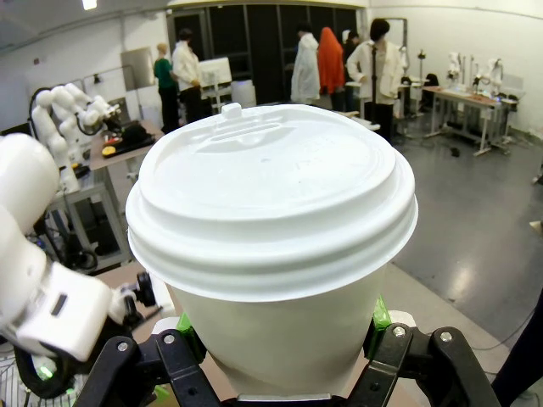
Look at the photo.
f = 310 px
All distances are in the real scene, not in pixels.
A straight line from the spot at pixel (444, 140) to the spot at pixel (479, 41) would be 2.44 meters long.
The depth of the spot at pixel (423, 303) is 1.72 meters.
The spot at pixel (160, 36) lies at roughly 5.23 meters from the camera.
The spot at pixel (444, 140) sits 4.26 meters from the camera.
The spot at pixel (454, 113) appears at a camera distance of 4.52 meters.
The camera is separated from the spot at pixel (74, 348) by 0.18 meters.
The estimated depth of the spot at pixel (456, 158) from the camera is 3.61 meters.
